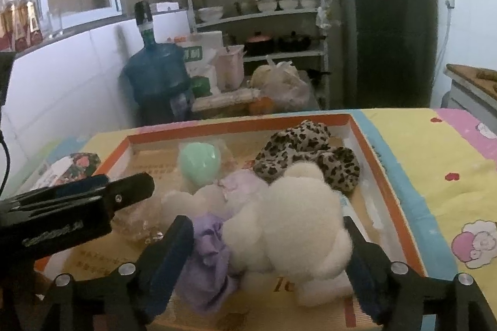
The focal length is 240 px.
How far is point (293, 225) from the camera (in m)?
0.092
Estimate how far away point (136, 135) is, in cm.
30.3
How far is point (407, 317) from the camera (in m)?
0.049
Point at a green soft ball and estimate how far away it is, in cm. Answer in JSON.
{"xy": [199, 161], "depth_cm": 22.0}
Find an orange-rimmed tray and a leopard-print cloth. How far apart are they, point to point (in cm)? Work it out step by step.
Orange-rimmed tray: at (377, 174), depth ≈ 19.2 cm
Leopard-print cloth: at (306, 149), depth ≈ 21.1 cm
Difference across the image ≈ 6.4 cm
Depth difference = 21.1 - 19.2 = 1.9 cm
Distance = √(difference across the image² + depth difference²) = √(6.4² + 1.9²) = 6.7 cm
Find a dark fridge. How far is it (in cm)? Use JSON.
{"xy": [381, 23], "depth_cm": 139.8}
